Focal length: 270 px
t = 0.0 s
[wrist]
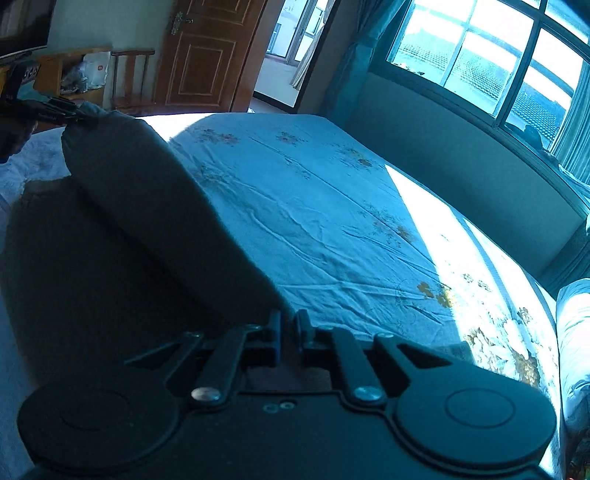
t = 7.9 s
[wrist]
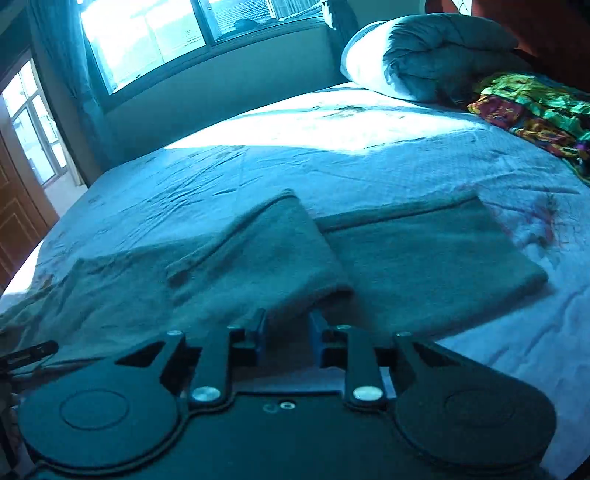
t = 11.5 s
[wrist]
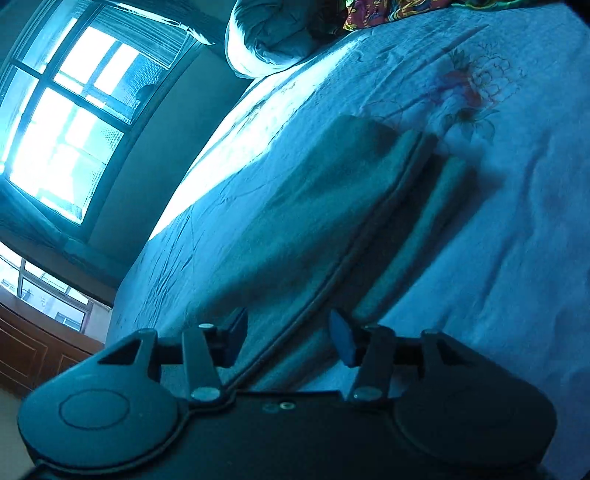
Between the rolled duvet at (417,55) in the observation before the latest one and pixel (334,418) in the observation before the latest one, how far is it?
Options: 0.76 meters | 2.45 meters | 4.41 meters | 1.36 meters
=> 0.76 meters
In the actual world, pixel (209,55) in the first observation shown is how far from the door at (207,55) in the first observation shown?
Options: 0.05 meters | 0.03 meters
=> 0.03 meters
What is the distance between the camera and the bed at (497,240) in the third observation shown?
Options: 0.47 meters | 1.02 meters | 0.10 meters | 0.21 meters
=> 0.10 meters
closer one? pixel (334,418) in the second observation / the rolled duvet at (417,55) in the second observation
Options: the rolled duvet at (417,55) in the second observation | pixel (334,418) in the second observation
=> pixel (334,418) in the second observation
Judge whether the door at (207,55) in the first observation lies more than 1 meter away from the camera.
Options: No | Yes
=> Yes
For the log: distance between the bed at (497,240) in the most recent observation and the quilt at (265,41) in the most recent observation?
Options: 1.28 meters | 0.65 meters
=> 0.65 meters
